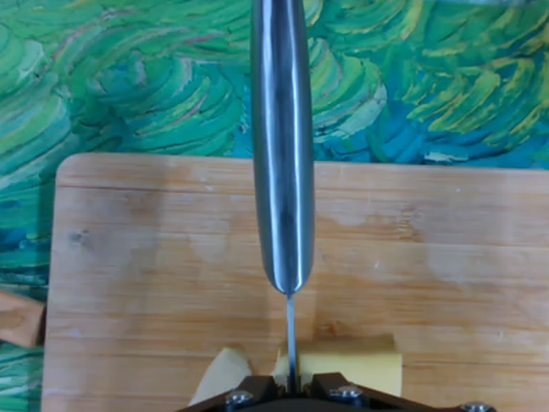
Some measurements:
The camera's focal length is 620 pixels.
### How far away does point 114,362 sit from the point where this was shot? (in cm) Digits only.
31.0

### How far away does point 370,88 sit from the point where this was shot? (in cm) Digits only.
32.7

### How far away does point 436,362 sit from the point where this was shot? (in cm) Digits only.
30.5

